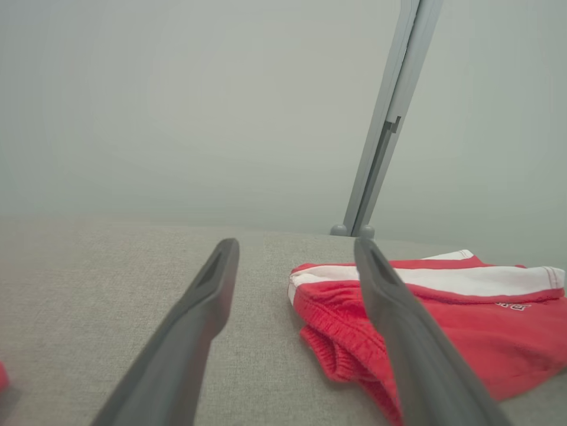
> Relative to the spot at (231, 347), how far back does the grey upright post seen at (390, 118) sit?
(1) 0.133 m (2) 0.673 m (3) 0.392 m (4) 0.228 m
(3) 0.392 m
> Estimate the real-world distance between the grey upright post seen at (390, 118) and the spot at (231, 347).
(1) 0.554 m (2) 0.166 m (3) 0.303 m (4) 1.013 m
(1) 0.554 m
> Range to the spot at (386, 160)?
(1) 0.345 m (2) 1.174 m (3) 0.187 m (4) 0.637 m
(4) 0.637 m
> From the camera's viewpoint, is the spot at (516, 278) closer in than the spot at (108, 228)?
(1) No (2) Yes
(2) Yes
